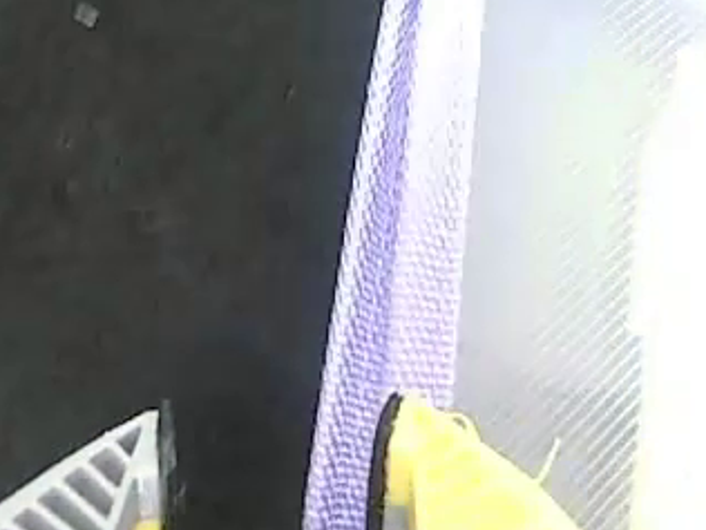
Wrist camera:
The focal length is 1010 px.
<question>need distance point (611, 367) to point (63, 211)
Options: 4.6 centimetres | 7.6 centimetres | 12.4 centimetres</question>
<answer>12.4 centimetres</answer>
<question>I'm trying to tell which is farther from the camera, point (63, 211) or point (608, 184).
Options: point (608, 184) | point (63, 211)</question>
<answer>point (608, 184)</answer>
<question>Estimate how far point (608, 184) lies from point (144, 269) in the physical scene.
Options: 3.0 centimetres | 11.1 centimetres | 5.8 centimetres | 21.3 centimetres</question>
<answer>11.1 centimetres</answer>
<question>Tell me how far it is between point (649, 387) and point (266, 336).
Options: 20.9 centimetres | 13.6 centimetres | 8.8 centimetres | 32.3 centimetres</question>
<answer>8.8 centimetres</answer>
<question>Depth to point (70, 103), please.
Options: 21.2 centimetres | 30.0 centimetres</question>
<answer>21.2 centimetres</answer>
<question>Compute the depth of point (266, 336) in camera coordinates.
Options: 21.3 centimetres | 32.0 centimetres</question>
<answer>21.3 centimetres</answer>
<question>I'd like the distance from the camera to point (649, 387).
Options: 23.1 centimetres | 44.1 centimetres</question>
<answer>23.1 centimetres</answer>
